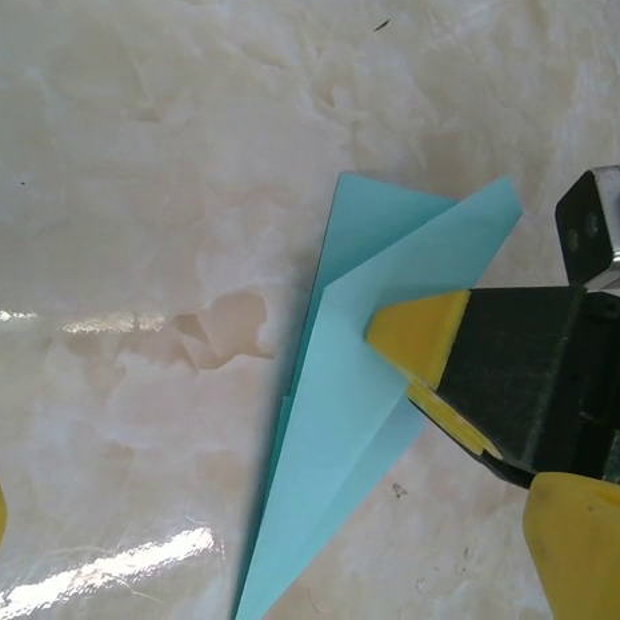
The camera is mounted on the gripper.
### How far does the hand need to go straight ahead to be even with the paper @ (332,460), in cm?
Estimated 8.7 cm.

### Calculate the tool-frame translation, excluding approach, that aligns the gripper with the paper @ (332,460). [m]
You'd move 0.026 m right and 0.072 m down.

